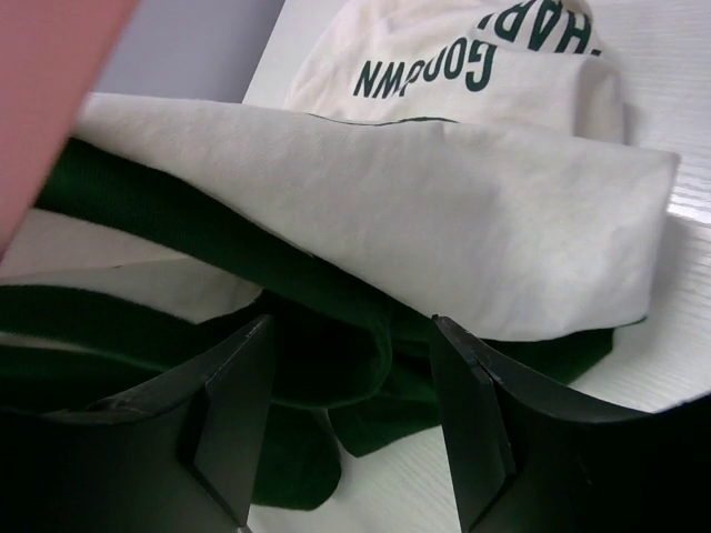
Let me know the depth of the t-shirt @ (468, 211). Measure in m. Just the number.
0.172
what is distance of pixel (473, 102) to the camera
Measure in m. Just the number.
0.236
the depth at pixel (323, 58), in m? Just the number.
0.422
Which of pixel (399, 498) and pixel (527, 231) is the camera farther from?
pixel (399, 498)
Along the viewing direction, how far away is pixel (453, 123), in m? Just the number.
0.175
